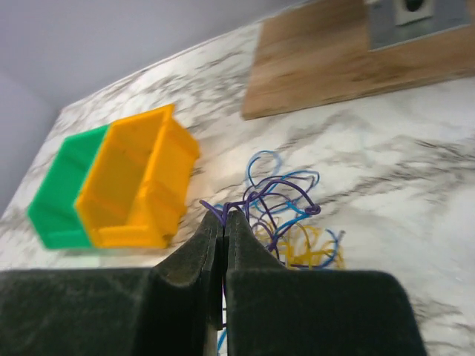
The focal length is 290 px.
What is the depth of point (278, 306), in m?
0.031
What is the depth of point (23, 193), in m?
0.658
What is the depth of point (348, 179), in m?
0.298
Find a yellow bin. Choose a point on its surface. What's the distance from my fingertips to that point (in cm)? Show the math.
Where the fingertips would meet: pixel (227, 218), depth ≈ 14.9 cm
Yellow bin: pixel (129, 205), depth ≈ 43.3 cm
Ahead = object depth − fingertip depth = 43.3 − 14.9 = 28.4 cm
Right of the fingertips ≈ -15.8 cm
Down from the fingertips ≈ 1.9 cm
Total distance = √(ahead² + right² + down²) = √(28.4² + (-15.8)² + 1.9²) = 32.6 cm
